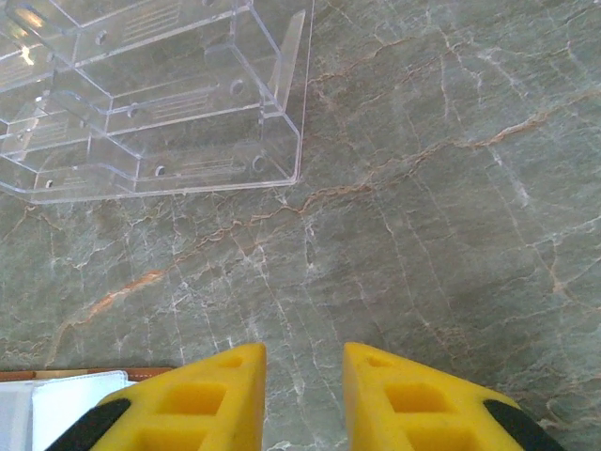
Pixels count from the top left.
What is the distance between the camera and the spot at pixel 84,334? Roughly is fine. Answer: about 195 mm
What is the distance between the camera and the spot at pixel 279,236? Roughly is fine. Answer: about 156 mm
What is the distance between the camera and the spot at pixel 88,189? Roughly is fine. Answer: about 217 mm
What is the distance between the camera and the spot at pixel 78,207? Roughly is fine. Answer: about 221 mm
